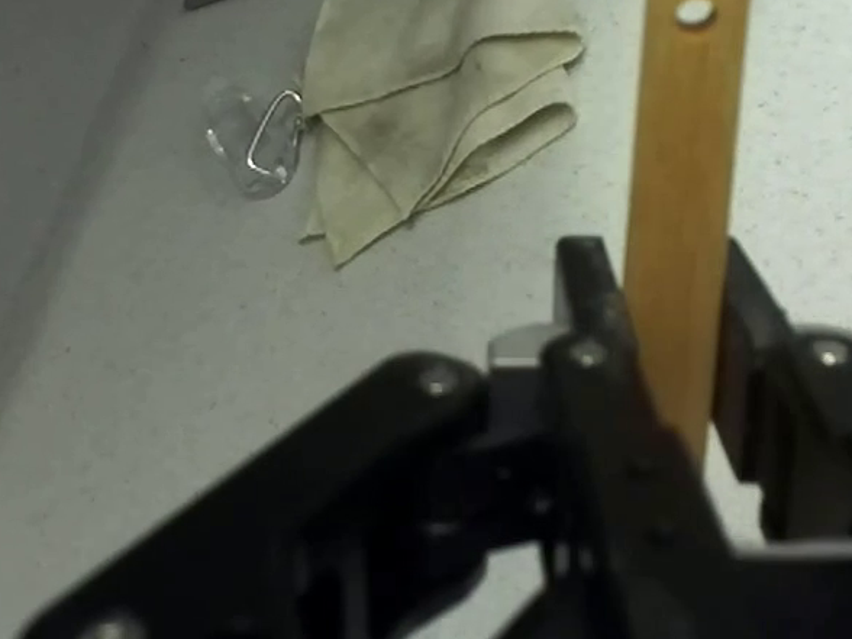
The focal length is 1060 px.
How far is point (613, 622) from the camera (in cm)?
7.7
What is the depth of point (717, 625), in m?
0.076
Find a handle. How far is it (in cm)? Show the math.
Location: (694, 138)
Opposite edges: (632, 167), (733, 177)
Apparent size = sqrt((733 - 632)**2 + (177 - 167)**2) = 101 px
True size ~ 1.3 cm
Distance = focal length * true size / apparent size = 1060 * 1.3 / 101 = 13.6 cm
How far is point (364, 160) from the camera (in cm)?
50.4
